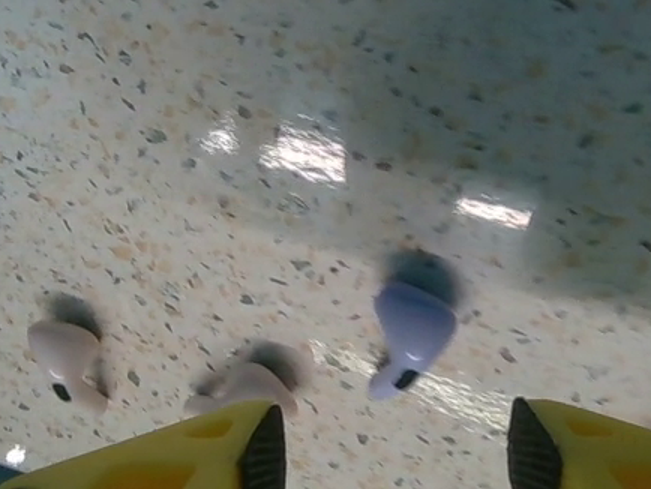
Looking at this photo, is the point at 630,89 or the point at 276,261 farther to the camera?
the point at 276,261

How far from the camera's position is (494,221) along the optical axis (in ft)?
0.33

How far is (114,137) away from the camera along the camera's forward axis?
0.392ft

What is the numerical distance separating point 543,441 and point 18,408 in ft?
0.54

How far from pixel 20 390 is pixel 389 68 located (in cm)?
14.9

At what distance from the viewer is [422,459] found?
0.14 metres

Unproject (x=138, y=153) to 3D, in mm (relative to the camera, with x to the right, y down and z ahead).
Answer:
(-37, -18, 120)

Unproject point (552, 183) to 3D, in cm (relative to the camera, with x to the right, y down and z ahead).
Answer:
(3.8, -1.0, 9.4)

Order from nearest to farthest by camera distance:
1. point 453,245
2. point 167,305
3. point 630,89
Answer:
point 630,89 → point 453,245 → point 167,305

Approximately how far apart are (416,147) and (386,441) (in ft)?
0.25

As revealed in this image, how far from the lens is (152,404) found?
164 mm

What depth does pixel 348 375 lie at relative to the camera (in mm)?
134

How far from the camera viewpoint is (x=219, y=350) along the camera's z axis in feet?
0.47

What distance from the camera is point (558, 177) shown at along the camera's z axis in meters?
0.09

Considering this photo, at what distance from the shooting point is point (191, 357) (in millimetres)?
148

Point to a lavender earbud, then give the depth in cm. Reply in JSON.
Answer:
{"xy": [413, 324], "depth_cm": 10.6}

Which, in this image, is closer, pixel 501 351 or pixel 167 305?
pixel 501 351

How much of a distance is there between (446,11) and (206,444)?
0.07 meters
